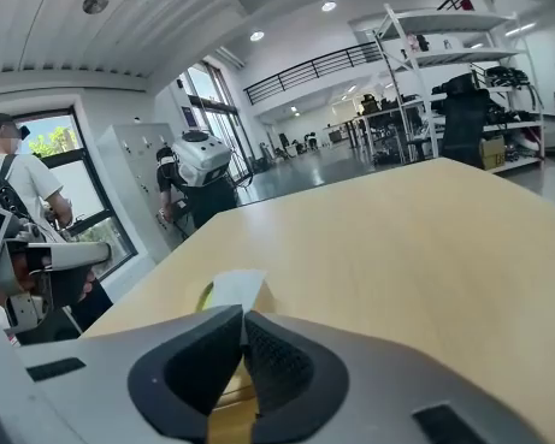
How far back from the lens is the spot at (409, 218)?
about 1.1 ft
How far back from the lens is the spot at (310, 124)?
about 14.3 ft
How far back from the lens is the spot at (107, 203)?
about 5.4 ft
